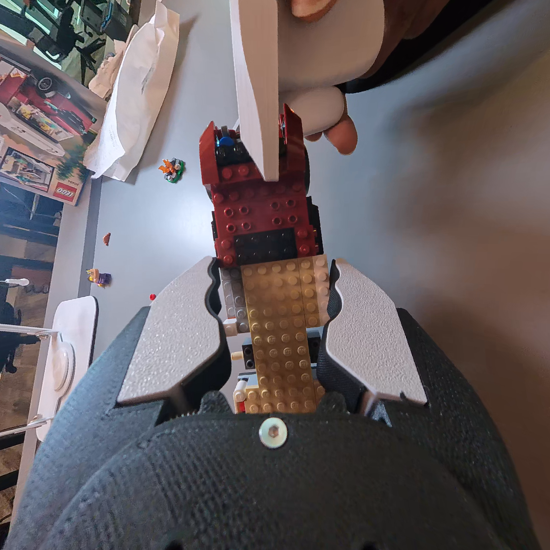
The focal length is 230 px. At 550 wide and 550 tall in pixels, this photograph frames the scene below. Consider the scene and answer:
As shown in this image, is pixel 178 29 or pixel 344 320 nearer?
pixel 344 320

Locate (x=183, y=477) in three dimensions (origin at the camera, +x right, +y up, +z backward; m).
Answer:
(-0.017, -0.038, -0.043)

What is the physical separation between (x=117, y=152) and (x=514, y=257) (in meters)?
0.45

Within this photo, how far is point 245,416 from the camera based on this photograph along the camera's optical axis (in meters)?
0.05

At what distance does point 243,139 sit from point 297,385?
12.5cm

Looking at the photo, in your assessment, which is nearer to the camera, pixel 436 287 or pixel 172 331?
pixel 172 331

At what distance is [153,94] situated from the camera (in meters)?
0.35

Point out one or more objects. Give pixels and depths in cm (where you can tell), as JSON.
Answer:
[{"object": "minifigure", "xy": [99, 276], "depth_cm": 35.3}, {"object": "grey table", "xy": [416, 208], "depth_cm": 15.0}, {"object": "red stud", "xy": [152, 296]}, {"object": "printed toy box", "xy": [35, 125], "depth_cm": 40.4}, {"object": "white paper bag", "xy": [139, 89], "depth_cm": 33.7}]

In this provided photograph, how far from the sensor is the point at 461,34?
0.15m

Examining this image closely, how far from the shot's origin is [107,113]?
0.37 metres

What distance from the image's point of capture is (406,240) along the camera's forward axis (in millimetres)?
150

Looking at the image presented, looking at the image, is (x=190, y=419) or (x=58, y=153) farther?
(x=58, y=153)

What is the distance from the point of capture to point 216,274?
0.397 ft

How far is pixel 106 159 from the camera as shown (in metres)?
0.37

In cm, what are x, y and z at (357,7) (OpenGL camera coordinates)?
(2.9, 9.6, -8.3)

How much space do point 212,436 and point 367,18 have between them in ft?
0.46

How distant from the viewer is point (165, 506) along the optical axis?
1.57 inches

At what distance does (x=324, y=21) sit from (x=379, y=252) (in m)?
0.12
